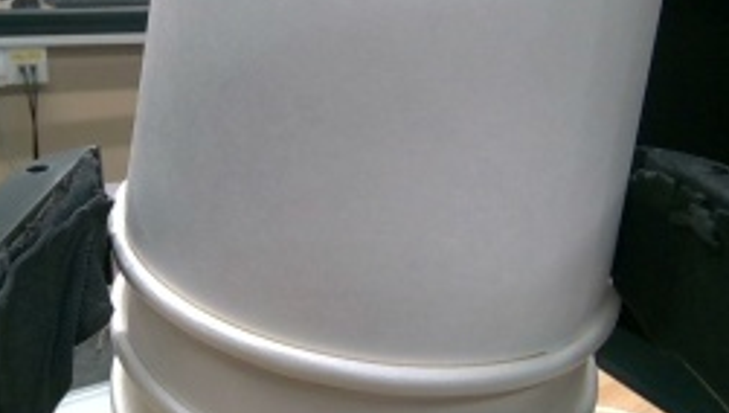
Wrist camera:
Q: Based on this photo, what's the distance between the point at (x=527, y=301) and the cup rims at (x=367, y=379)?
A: about 2 cm
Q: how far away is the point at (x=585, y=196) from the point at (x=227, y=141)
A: about 4 cm
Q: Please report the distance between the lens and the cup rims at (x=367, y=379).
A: about 7 cm
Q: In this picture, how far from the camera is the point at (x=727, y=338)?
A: about 8 cm
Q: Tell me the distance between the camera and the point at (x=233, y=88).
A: about 6 cm
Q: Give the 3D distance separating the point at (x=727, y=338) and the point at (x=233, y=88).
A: about 7 cm
